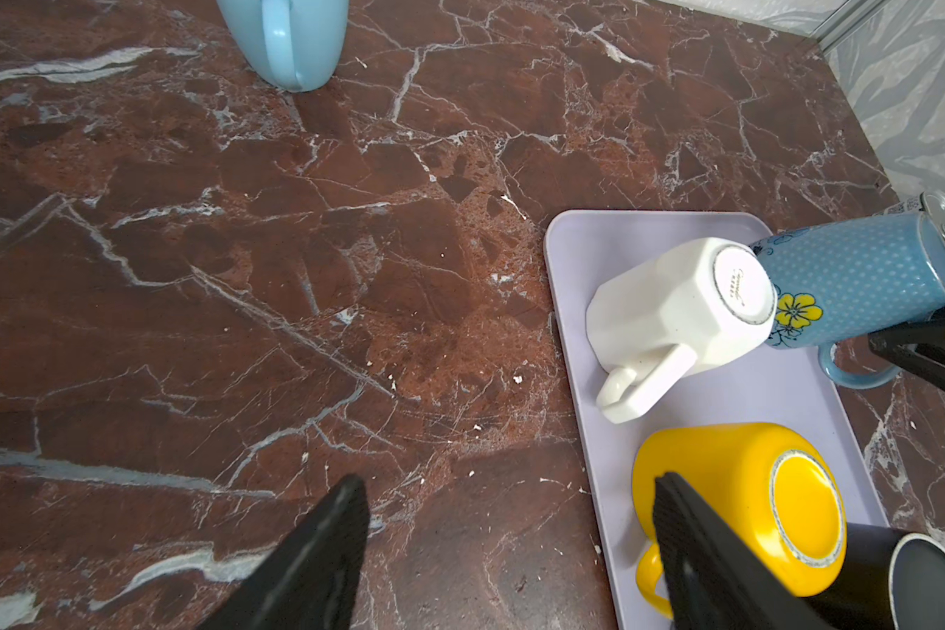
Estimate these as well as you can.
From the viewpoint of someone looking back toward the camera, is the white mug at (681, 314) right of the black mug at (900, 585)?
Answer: yes
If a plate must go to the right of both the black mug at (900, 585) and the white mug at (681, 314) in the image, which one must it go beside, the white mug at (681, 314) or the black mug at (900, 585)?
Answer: the black mug
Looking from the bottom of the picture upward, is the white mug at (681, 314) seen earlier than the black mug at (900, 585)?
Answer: no
